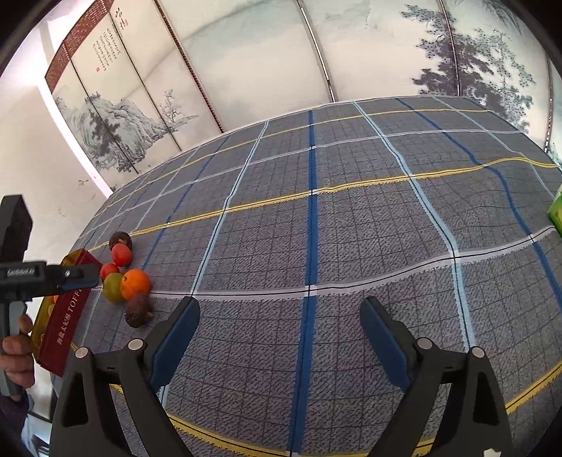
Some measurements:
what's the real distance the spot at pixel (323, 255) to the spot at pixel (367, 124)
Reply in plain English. Just about 259 mm.
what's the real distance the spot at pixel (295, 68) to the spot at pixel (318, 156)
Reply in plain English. Just about 626 mm.
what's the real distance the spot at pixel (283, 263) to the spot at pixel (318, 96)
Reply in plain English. Just about 776 mm.
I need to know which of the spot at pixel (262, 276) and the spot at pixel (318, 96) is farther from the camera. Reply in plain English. The spot at pixel (318, 96) is the farther one.
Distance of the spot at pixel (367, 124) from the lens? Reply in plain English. Its depth is about 291 mm.
